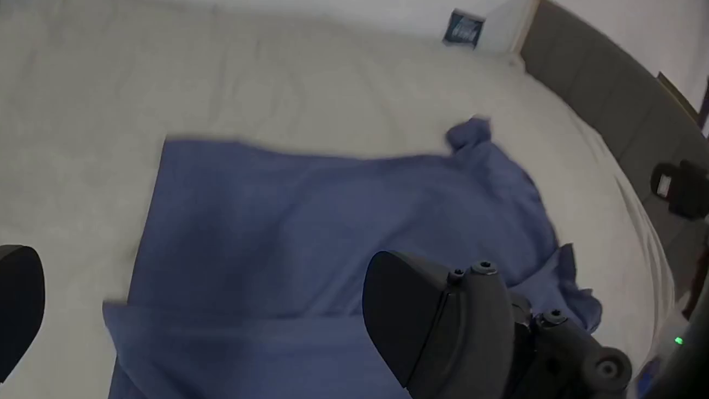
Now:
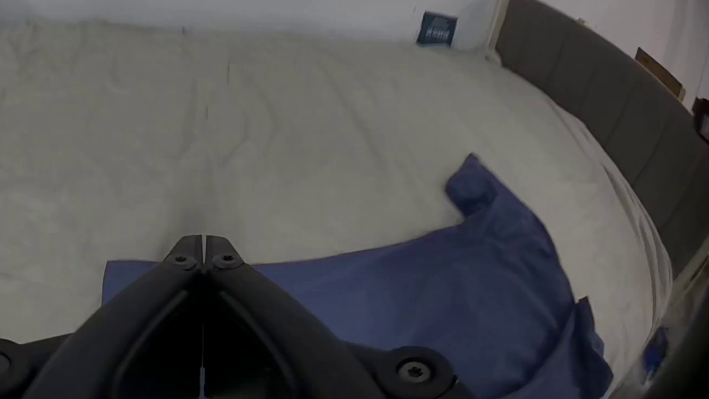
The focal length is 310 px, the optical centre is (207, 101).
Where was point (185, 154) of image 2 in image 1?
[213, 123]
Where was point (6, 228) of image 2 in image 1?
[29, 184]
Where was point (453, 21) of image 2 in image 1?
[480, 22]
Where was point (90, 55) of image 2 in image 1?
[120, 25]
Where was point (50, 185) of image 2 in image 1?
[76, 144]
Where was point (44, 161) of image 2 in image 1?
[72, 121]
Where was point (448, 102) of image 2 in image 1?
[471, 100]
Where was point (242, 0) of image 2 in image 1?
out of view
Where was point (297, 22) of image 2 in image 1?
[327, 8]
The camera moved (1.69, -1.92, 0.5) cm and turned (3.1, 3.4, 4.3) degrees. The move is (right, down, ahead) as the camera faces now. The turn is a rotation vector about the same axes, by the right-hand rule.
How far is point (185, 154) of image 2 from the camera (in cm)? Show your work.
Match in image 1: (213, 123)
Lens distortion: small
Corrected for the turn = (213, 123) rotated by (-3.1, -3.4, -4.3) degrees = (197, 140)
Shift in y = 140 - 154 = -14 px
Pixels from centre = 140 - 101 = 39 px
Depth = (focal length × move down - pixels from centre × move ahead) / shift = (310 × (-1.92) - 39 × 0.5) / (-14) = (-595.2 - 19.5) / (-14) = -614.7 / (-14) = 43.9 cm
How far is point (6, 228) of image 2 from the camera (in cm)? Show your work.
Match in image 1: (29, 184)
Lens distortion: too large to triangulate
Estimated depth ≈ 29.9 cm
